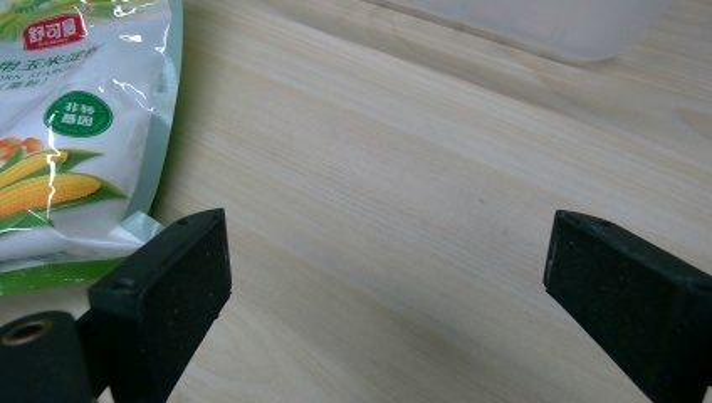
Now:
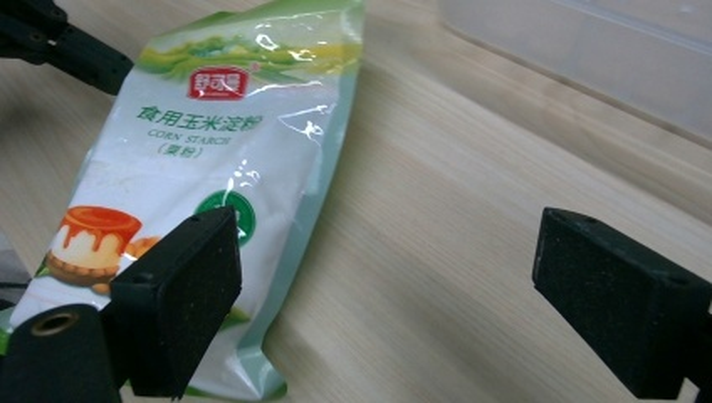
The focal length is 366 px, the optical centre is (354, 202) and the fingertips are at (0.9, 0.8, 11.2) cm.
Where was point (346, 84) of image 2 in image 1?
[175, 4]
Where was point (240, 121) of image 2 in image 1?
[83, 52]
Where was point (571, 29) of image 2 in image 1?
out of view
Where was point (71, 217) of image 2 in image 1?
out of view
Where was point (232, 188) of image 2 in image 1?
[88, 90]
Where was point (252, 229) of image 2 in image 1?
[110, 120]
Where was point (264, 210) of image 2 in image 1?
[120, 107]
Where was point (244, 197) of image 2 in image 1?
[97, 96]
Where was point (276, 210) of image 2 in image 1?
[132, 106]
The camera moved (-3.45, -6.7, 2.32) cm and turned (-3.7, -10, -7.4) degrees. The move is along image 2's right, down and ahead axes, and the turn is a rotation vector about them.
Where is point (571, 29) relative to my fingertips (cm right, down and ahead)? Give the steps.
Match in image 1: out of view, so can't triangulate
Estimated depth ≈ 14.5 cm
Right of the camera = (x − centre x) × depth / focal length = (571 − 354) × 14.5 / 366 = 8.6 cm
Down from the camera = (y − centre y) × depth / focal length = (29 − 202) × 14.5 / 366 = -6.9 cm
Offset = (right, down, depth) − fingertips = (8.6, -6.9, 14.5) − (0.9, 0.8, 11.2) = (7.7, -7.7, 3.3) cm
If I closed now, would that point be between the fingertips? no
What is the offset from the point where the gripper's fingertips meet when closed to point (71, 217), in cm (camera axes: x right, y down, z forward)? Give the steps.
Match in image 1: out of view, so can't triangulate
Estimated depth ≈ 15.9 cm
Right of the camera ≈ -12.5 cm
Down from the camera ≈ 0.7 cm
Offset = (right, down, depth) − fingertips = (-12.5, 0.7, 15.9) − (0.9, 0.8, 11.2) = (-13.4, -0.1, 4.7) cm
If I closed now, would that point be between the fingertips? no
